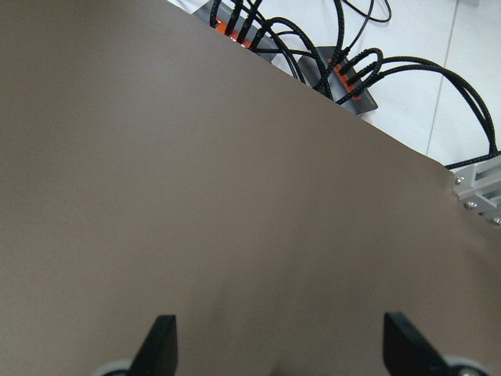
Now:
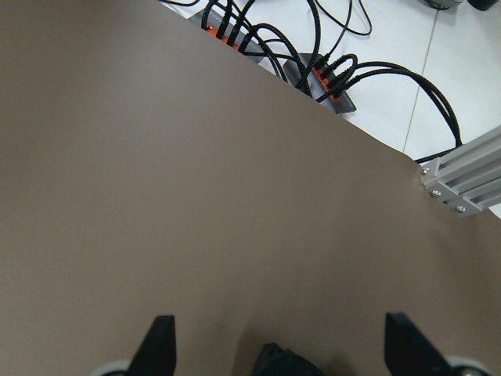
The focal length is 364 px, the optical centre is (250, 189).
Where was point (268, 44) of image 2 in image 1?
[281, 37]
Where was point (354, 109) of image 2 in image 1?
[375, 107]
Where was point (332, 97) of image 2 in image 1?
[353, 97]
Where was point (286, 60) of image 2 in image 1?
[301, 56]
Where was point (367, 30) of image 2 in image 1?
[386, 17]
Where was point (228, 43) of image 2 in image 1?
[238, 39]
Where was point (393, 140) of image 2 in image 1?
[416, 138]
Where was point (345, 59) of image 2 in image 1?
[368, 53]
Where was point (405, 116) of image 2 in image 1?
[429, 111]
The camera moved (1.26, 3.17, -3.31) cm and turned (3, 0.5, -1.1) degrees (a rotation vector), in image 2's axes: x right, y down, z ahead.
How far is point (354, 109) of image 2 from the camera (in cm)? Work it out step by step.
Match in image 1: (375, 107)
Lens distortion: small
With the camera's turn undone = (375, 107) rotated by (-3, -0.5, 1.1) degrees = (372, 129)
Shift in y = 129 - 109 = 20 px
Pixels from centre = 129 - 189 = -60 px
Depth = (focal length * move down - pixels from centre * move ahead) / shift = (364 * 3.17 - (-60) * (-3.31)) / 20 = (1153.88 - 198.6) / 20 = 955.28 / 20 = 47.8 cm
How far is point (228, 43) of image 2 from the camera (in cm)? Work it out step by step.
Match in image 1: (238, 39)
Lens distortion: small
With the camera's turn undone = (238, 39) rotated by (-3, -0.5, 1.1) degrees = (238, 61)
Shift in y = 61 - 43 = 18 px
Pixels from centre = 61 - 189 = -128 px
Depth = (focal length * move down - pixels from centre * move ahead) / shift = (364 * 3.17 - (-128) * (-3.31)) / 18 = (1153.88 - 423.68) / 18 = 730.2 / 18 = 40.6 cm
